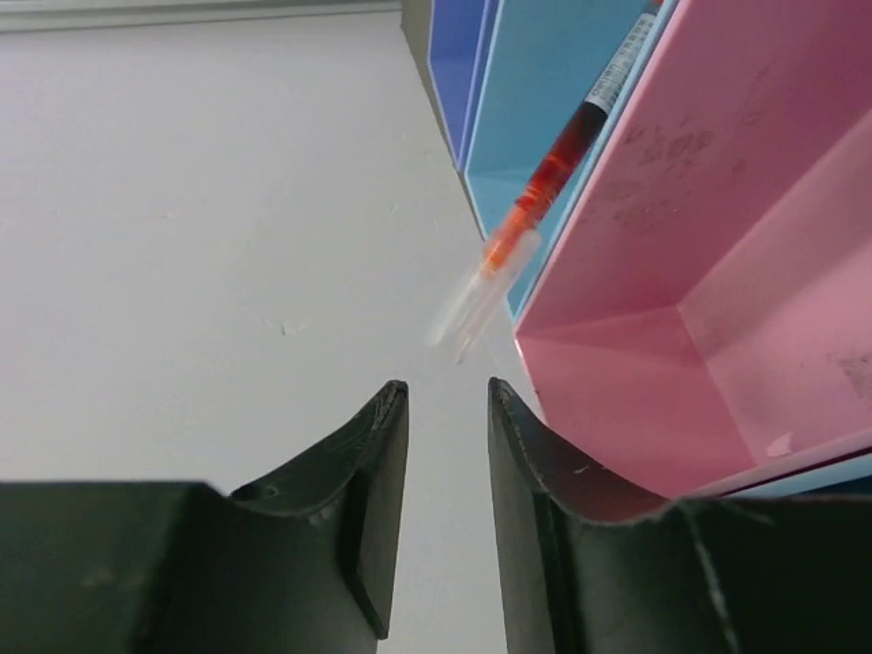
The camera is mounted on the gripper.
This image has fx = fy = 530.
Operator: Could you tell me how far to the left or right the pink bin at (709, 205) is from the fingers in inches? Use a full sentence.
Robot: The sideways correction needed to align the end effector with the pink bin at (709, 205) is 2.9 inches right.
Operator: How far in the gripper's pointing direction does the pink bin at (709, 205) lie beyond the fingertips in inches? Use a full sentence.
Robot: The pink bin at (709, 205) lies ahead of the gripper tips, along the gripper axis, by 1.6 inches.
